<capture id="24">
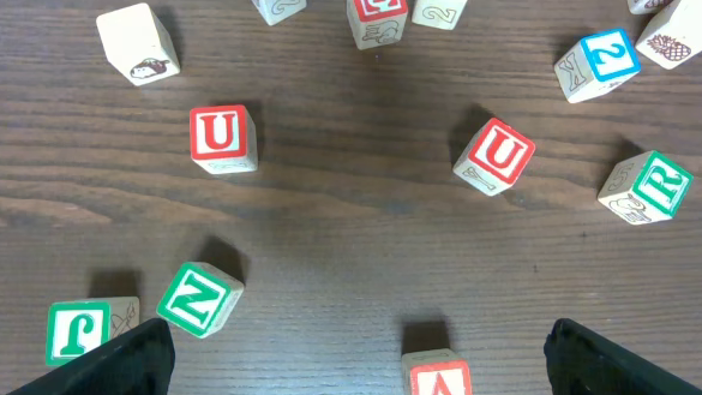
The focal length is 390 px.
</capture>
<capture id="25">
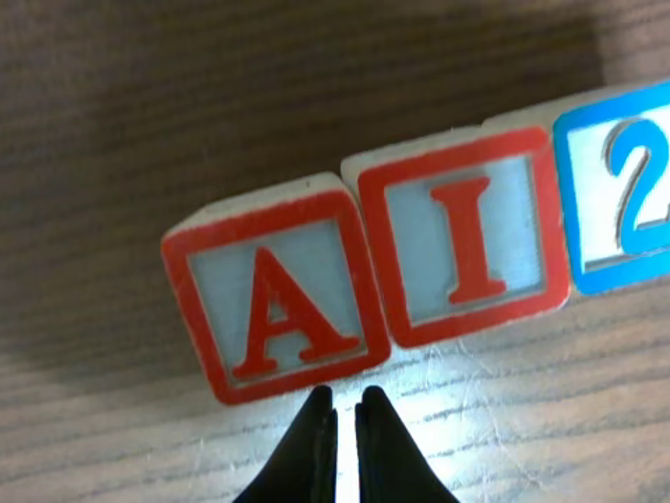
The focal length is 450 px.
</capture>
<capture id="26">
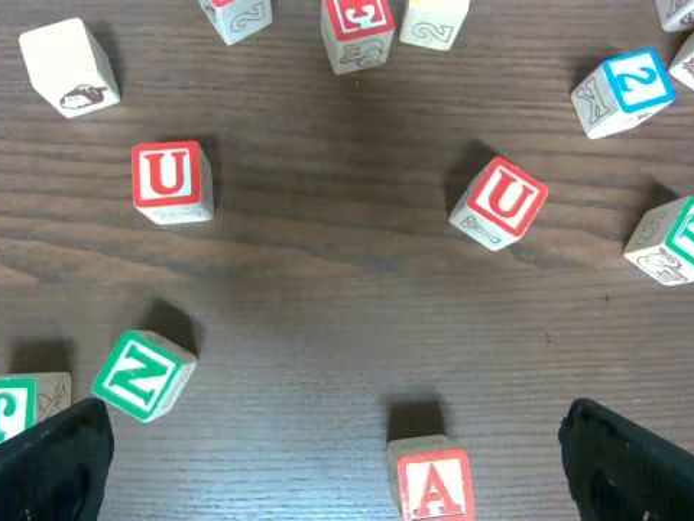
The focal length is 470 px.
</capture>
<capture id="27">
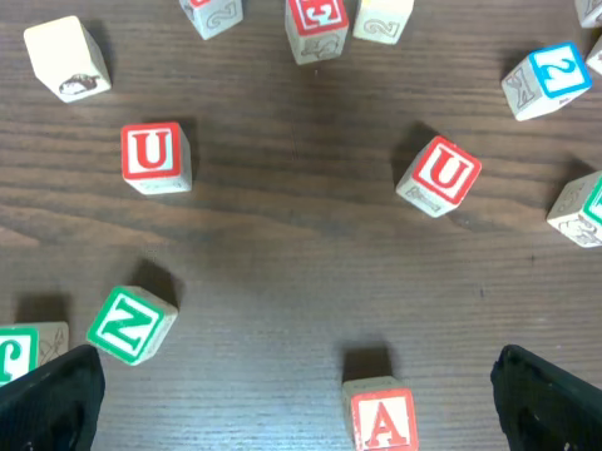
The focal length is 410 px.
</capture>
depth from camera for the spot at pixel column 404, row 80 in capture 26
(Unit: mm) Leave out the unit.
257

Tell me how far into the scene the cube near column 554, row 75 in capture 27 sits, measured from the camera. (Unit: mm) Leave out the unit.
231

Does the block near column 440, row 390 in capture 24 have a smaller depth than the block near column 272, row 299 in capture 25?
No.

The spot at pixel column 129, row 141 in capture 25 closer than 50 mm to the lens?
No.

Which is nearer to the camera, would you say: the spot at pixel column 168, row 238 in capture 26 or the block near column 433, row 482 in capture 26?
block near column 433, row 482 in capture 26

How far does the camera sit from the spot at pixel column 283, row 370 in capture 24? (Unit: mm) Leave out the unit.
220

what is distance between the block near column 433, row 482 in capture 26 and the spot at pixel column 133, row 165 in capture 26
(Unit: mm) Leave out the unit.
189

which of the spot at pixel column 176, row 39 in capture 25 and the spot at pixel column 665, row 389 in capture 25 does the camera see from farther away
spot at pixel column 665, row 389 in capture 25

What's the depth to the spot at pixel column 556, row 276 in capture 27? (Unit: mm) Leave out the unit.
243

